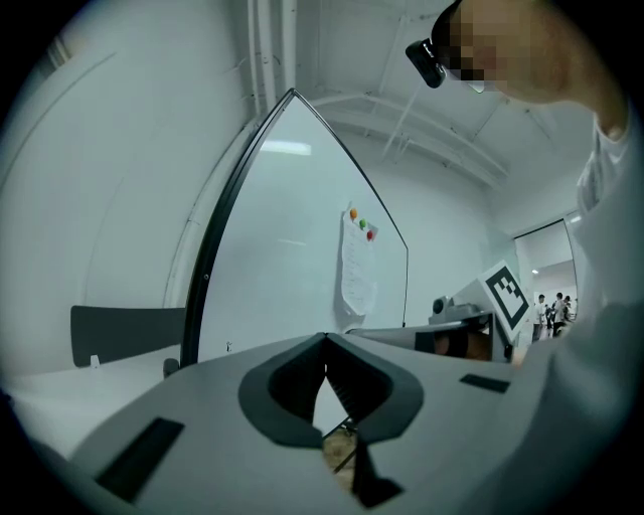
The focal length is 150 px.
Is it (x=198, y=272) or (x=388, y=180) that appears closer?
(x=198, y=272)

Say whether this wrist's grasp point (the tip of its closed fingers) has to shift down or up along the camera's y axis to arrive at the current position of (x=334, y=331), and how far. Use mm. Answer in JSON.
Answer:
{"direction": "down", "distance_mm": 122}

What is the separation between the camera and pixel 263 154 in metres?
0.213

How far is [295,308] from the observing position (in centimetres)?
25.5

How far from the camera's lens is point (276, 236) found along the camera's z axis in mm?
233

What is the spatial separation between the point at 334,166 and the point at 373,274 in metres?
0.356

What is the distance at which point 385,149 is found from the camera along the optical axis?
152.9cm

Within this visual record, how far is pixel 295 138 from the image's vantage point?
0.876 ft

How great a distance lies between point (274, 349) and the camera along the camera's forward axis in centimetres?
8.0

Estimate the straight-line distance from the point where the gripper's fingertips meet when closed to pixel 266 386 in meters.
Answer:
0.071

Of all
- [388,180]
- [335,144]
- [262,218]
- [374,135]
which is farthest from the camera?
[374,135]

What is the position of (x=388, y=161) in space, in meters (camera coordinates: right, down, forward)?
(0.891, -1.304, 1.758)

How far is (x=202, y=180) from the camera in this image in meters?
0.887

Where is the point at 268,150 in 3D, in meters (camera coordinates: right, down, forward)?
(-0.093, -0.184, 0.220)

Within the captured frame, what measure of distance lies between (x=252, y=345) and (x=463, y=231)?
246.4cm

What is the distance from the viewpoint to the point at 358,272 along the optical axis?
42.1 cm

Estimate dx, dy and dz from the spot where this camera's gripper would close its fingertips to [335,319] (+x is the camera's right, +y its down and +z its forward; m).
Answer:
(0.022, 0.093, 0.234)

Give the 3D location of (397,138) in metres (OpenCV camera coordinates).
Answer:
(1.039, -1.658, 1.657)

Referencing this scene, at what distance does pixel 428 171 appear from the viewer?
180.6cm

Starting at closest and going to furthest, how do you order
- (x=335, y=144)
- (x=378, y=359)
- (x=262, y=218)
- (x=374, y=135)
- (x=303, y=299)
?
(x=378, y=359)
(x=262, y=218)
(x=303, y=299)
(x=335, y=144)
(x=374, y=135)

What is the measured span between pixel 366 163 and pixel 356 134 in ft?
2.197

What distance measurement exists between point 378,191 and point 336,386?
1.831m

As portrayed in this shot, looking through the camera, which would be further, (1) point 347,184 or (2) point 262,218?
(1) point 347,184

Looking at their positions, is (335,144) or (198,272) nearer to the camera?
(198,272)

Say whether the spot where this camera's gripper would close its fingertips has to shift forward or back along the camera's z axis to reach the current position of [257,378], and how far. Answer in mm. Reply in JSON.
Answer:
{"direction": "back", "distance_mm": 61}

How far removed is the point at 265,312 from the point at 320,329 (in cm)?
14.1

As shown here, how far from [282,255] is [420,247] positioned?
1633 millimetres
